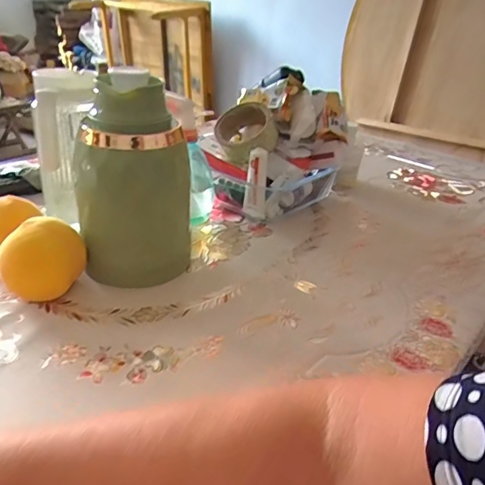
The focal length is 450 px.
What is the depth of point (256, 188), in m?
0.65
